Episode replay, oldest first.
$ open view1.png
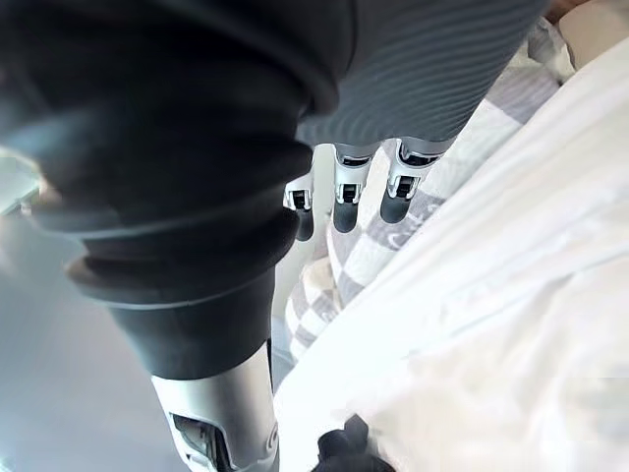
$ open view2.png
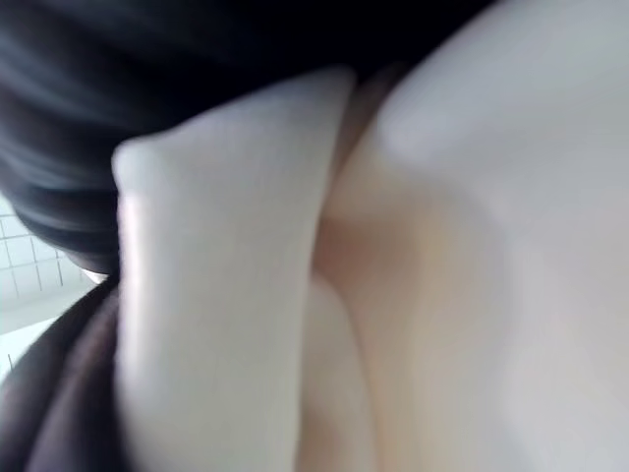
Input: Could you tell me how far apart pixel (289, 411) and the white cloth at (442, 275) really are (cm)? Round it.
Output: Somewhere around 5 cm.
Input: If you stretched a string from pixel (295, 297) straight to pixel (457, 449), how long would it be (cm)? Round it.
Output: About 6 cm, straight-line.
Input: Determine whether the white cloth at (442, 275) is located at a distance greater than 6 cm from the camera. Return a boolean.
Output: true
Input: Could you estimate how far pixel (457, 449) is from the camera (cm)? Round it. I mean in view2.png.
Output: I'd say 8 cm.
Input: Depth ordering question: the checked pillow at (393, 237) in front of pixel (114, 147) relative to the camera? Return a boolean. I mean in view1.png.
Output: false
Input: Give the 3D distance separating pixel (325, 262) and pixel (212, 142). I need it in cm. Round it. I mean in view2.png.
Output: Looks like 4 cm.
